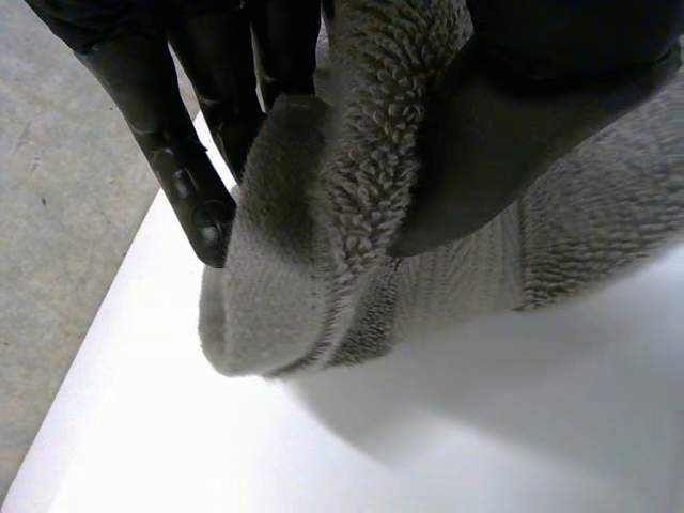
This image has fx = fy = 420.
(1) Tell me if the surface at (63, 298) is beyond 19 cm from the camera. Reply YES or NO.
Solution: YES
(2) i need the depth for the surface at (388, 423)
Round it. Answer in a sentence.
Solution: Relative to the camera, the surface at (388, 423) sits at a depth of 15 cm.
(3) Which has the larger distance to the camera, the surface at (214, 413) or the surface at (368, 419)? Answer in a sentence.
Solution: Measured from the camera, the farther of the surface at (214, 413) and the surface at (368, 419) is the surface at (214, 413).
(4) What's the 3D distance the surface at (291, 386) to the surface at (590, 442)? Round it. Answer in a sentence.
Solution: As the crow flies, the surface at (291, 386) to the surface at (590, 442) is 12 cm.
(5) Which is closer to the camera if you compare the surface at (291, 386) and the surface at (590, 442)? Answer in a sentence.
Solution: The nearer to the camera, of the surface at (291, 386) and the surface at (590, 442), is the surface at (590, 442).
